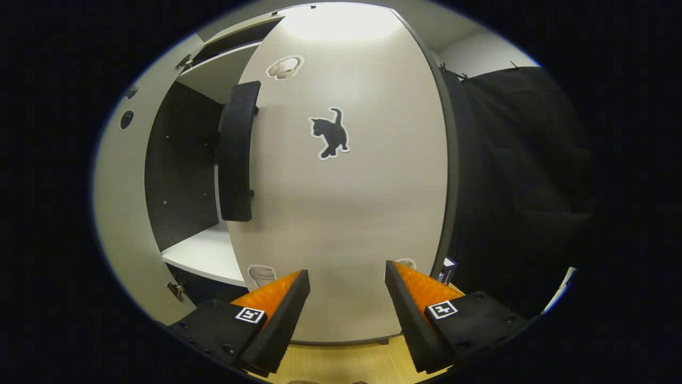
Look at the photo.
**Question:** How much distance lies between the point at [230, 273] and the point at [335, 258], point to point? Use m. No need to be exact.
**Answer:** 0.18 m

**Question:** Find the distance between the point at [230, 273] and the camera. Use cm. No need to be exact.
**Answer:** 20 cm

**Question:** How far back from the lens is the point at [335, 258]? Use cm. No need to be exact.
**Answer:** 18 cm

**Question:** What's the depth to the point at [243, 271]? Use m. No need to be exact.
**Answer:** 0.17 m

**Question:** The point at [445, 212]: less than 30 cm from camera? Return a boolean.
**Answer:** True

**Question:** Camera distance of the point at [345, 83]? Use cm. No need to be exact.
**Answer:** 15 cm

